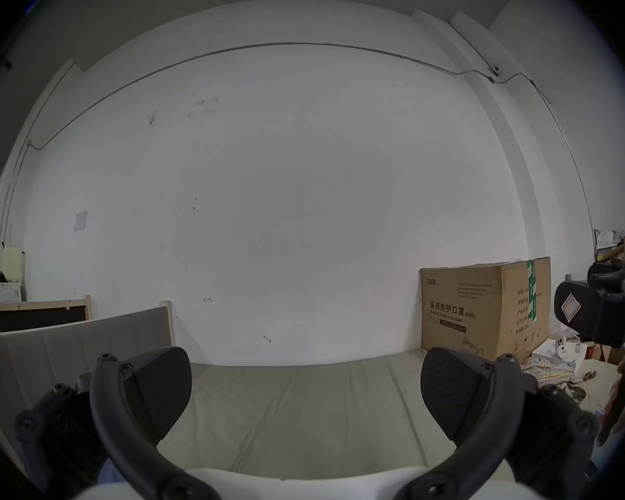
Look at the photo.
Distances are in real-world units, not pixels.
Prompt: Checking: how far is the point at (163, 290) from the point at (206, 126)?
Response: 116.4 centimetres

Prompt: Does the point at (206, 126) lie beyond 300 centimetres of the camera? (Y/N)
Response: N

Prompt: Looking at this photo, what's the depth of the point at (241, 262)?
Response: 109.3 centimetres

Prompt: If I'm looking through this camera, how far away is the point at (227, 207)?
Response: 112.3 centimetres

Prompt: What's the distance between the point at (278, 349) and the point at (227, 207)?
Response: 86.9 centimetres

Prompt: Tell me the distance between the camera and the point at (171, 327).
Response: 98.8 centimetres

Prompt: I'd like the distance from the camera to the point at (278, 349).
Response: 104.9 centimetres

